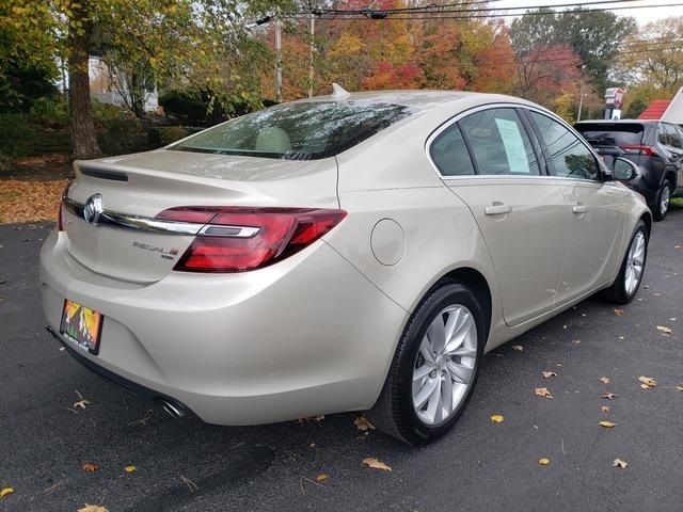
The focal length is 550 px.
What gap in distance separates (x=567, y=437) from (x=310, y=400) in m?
1.36

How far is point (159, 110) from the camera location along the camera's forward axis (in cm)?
2553

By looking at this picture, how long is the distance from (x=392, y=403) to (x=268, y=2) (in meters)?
9.73

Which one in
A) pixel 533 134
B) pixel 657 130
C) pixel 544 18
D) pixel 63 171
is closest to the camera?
pixel 533 134

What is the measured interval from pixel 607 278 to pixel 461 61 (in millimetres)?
29963

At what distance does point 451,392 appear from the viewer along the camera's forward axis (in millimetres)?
2586

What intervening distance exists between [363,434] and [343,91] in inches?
80.7

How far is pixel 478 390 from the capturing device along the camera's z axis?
307 centimetres

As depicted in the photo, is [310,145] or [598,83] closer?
[310,145]

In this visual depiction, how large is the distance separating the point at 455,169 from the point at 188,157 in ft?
4.09

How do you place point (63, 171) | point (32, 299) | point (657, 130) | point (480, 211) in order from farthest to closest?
1. point (63, 171)
2. point (657, 130)
3. point (32, 299)
4. point (480, 211)

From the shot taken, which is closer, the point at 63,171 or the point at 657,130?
the point at 657,130

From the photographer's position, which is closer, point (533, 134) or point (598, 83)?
point (533, 134)

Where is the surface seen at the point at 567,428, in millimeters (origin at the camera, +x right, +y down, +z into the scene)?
(1107, 846, 2695)

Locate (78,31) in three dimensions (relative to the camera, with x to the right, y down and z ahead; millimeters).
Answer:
(-3685, -3147, 7695)

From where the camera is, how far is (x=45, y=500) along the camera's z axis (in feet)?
6.84

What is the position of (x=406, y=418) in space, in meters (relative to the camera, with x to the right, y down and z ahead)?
(0.27, 0.68, 2.31)

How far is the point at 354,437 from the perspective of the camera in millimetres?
2572

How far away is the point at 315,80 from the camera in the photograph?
12336mm

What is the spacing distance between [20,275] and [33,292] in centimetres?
67

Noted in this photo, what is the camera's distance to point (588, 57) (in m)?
60.7

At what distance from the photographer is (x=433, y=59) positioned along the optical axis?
2997cm

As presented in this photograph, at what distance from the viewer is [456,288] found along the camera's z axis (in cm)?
244
